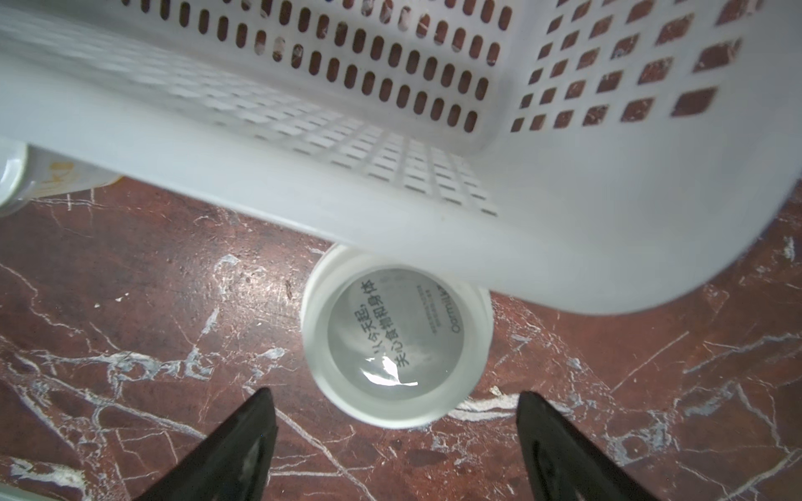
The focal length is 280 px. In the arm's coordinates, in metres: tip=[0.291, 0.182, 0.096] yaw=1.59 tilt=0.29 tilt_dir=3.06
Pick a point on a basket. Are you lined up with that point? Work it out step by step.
Basket: pixel (558, 152)
Where the gripper would land: (394, 376)
Error right in the image ≈ 0.062 m
Error up in the image ≈ 0.080 m
Image right, in the arm's axes = (cos(yaw), sin(yaw)) = (cos(1.59), sin(1.59)) = (-0.019, 1.000)
Image up, in the arm's axes = (-sin(yaw), cos(yaw)) = (-1.000, -0.019)
Move = error right × image right + error up × image up = 0.062 × (-0.019, 1.000) + 0.080 × (-1.000, -0.019) = (-0.081, 0.060) m
New position = tip + move = (0.291, 0.182) + (-0.081, 0.060) = (0.210, 0.242) m
Length of the move = √((-0.081)² + 0.060²) = 0.101 m
Lined up (within 0.02 m)? 0.101 ≥ 0.02, so no
